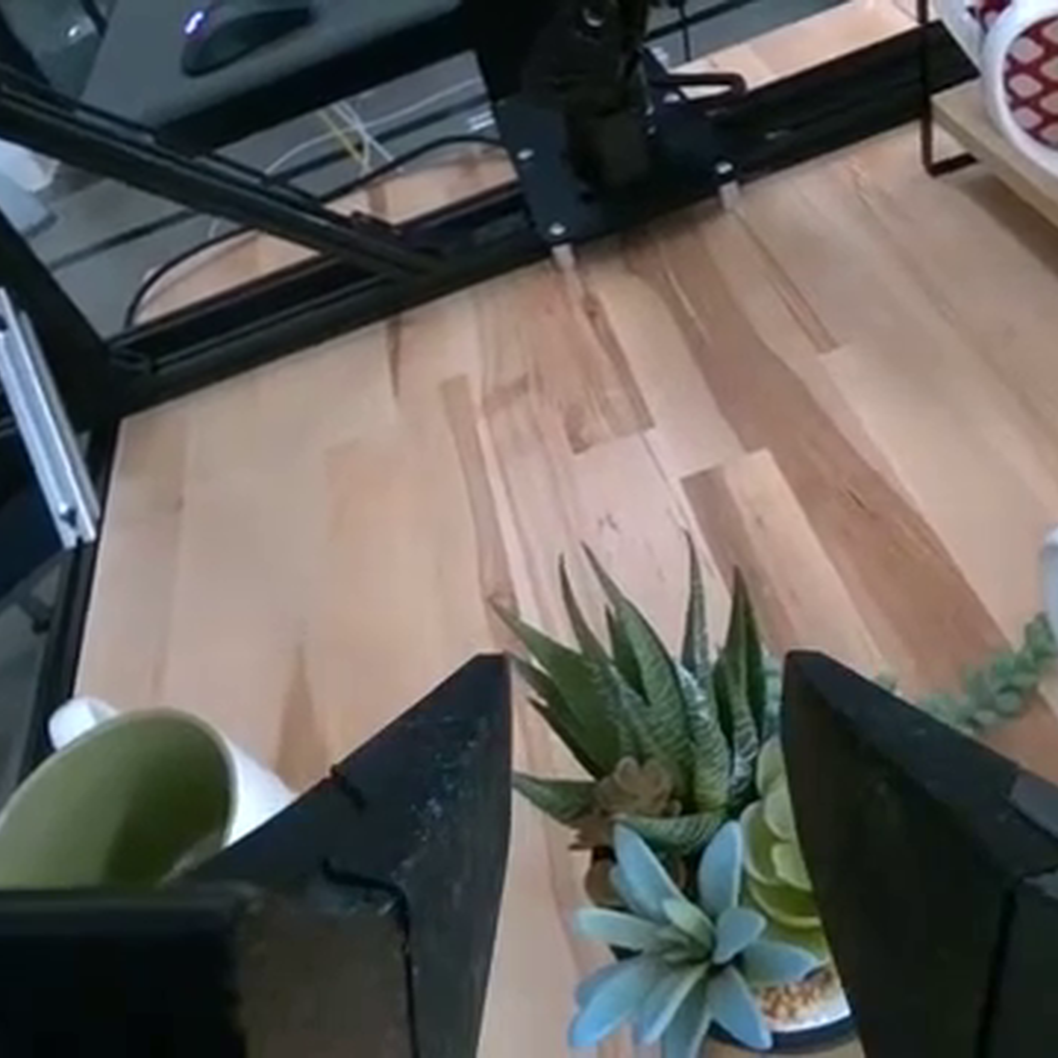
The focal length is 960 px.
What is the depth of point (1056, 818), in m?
0.067
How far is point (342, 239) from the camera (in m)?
0.576
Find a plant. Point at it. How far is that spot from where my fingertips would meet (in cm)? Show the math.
Where the fingertips would meet: pixel (658, 693), depth ≈ 10.9 cm
Plant: pixel (703, 956), depth ≈ 22.9 cm
Forward = object depth − fingertip depth = 22.9 − 10.9 = 12.0 cm
Right of the fingertips ≈ 2.3 cm
Down from the fingertips ≈ 8.4 cm
Straight-line distance = √(forward² + right² + down²) = √(12.0² + 2.3² + 8.4²) = 14.8 cm
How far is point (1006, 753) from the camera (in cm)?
32.5
